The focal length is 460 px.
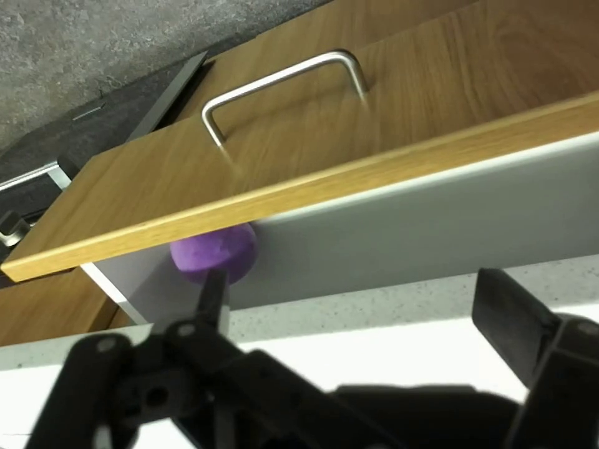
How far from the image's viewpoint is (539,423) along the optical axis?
0.260 ft

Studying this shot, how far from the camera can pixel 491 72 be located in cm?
23.0

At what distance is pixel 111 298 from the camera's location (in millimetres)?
415

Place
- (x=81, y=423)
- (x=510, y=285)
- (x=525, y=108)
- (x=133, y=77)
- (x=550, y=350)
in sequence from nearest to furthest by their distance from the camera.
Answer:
(x=81, y=423) < (x=550, y=350) < (x=510, y=285) < (x=525, y=108) < (x=133, y=77)

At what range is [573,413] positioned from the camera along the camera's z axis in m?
0.084

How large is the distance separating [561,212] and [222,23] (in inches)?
34.19

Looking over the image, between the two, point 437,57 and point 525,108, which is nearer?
point 525,108

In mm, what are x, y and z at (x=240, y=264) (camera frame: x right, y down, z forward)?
(-50, 34, 385)

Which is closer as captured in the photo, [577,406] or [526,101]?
[577,406]

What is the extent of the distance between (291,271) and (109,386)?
1.071 ft

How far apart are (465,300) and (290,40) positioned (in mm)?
649

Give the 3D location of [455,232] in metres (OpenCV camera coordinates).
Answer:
(0.125, 0.006, 0.383)

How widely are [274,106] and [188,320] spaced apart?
22.9cm

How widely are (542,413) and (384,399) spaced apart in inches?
1.09

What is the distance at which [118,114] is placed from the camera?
34.09 inches

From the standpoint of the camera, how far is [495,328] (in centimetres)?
15.0

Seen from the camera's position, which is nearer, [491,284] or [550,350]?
[550,350]

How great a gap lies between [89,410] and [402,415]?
0.060 metres

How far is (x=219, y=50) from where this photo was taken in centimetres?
97.7

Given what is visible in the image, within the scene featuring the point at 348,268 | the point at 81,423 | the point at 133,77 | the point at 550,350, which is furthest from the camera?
the point at 133,77

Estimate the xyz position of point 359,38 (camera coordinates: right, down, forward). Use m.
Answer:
(0.081, -0.254, 0.635)

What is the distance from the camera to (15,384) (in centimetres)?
36.1

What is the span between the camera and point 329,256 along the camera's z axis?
41.2cm
